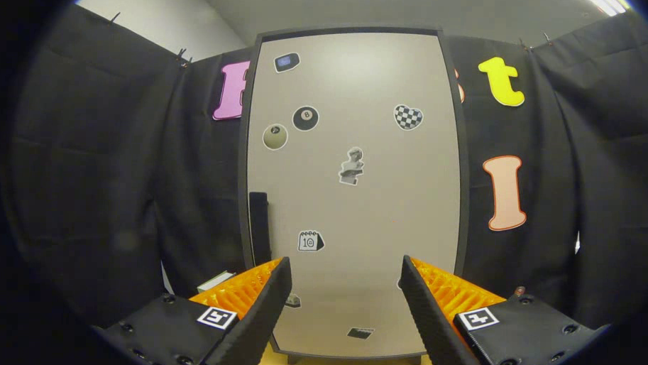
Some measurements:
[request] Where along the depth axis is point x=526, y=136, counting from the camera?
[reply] 0.573m
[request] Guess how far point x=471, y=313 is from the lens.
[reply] 0.062m
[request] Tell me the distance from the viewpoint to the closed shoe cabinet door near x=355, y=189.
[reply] 0.336m
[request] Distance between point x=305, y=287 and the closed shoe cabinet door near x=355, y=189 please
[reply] 0.201m
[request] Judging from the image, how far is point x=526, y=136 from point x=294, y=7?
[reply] 2.248m
